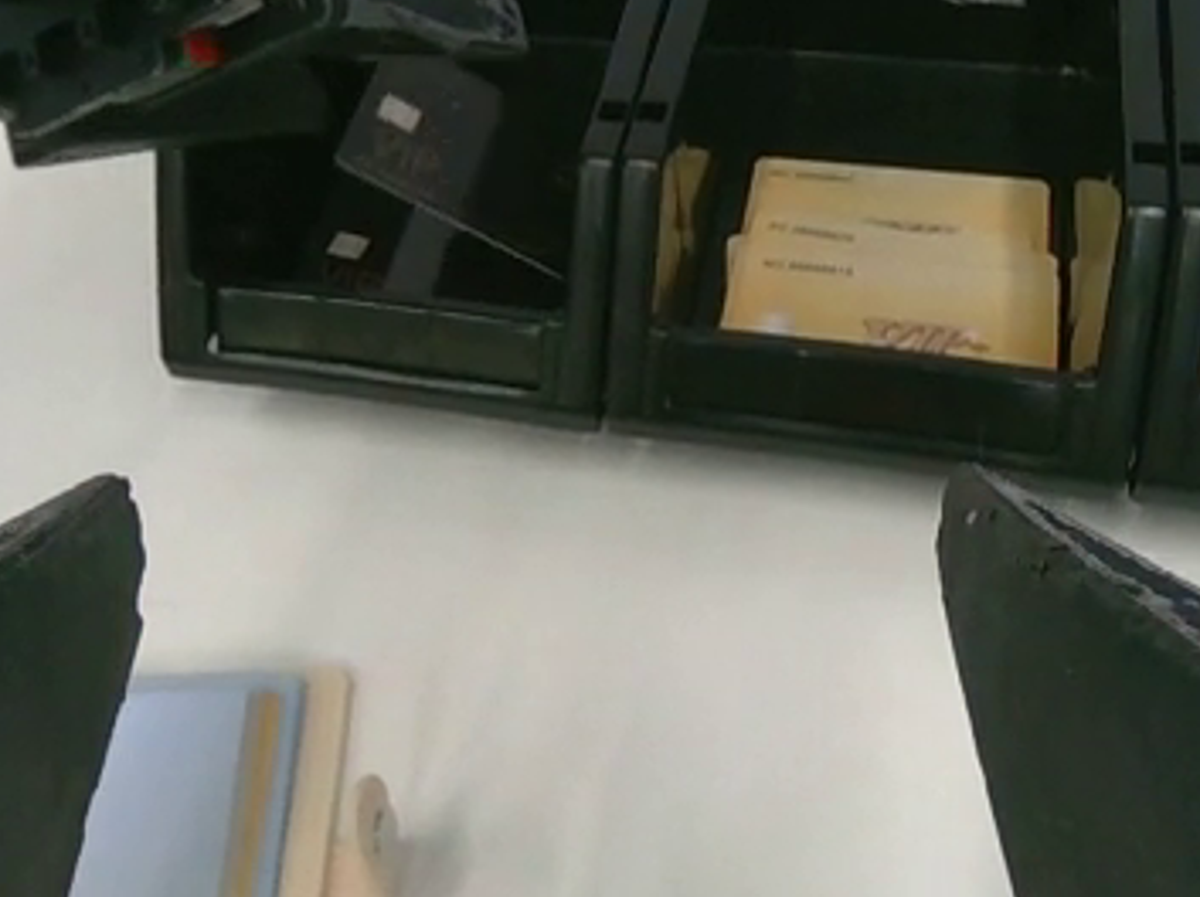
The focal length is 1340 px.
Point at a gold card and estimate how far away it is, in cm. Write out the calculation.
Location: (885, 195)
Opposite edges: (754, 194), (1049, 212)
Size in the image = √((1049 - 754)² + (212 - 194)²) = 296 px
True size ≈ 8.4 cm
Distance from the camera = focal length · true size / size in the image = 1340 · 8.4 / 296 = 38.0 cm
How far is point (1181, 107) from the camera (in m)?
0.30
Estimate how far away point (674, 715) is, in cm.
30.4
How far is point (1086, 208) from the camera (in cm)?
34.4
